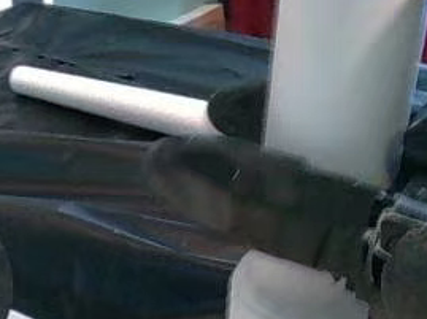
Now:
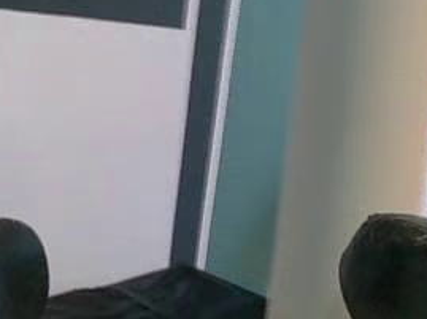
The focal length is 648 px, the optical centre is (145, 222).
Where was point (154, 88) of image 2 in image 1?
out of view
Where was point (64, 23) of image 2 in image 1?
out of view
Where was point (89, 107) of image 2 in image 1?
out of view
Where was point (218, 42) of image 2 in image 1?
out of view
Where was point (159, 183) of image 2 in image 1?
out of view
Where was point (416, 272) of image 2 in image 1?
on the gripper
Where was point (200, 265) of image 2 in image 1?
out of view
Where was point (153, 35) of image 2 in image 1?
out of view
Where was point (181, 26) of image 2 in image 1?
out of view
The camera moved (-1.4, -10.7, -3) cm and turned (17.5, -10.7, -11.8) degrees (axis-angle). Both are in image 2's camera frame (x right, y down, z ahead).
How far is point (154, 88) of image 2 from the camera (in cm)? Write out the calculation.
Match in image 1: out of view, so can't triangulate
Depth by eye ≈ 90.6 cm
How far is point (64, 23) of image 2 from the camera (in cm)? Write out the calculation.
Match in image 1: out of view, so can't triangulate
Depth by eye ≈ 78.4 cm
